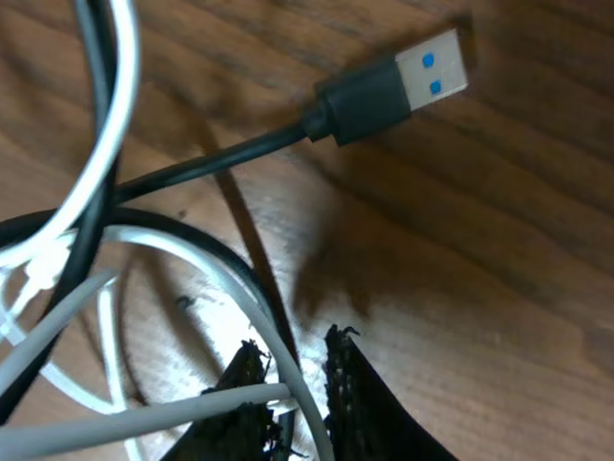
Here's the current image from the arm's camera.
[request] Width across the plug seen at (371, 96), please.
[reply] 1.5cm
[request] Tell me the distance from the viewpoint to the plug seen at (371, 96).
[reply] 9.6cm
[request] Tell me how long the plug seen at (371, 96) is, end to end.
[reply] 4.0cm
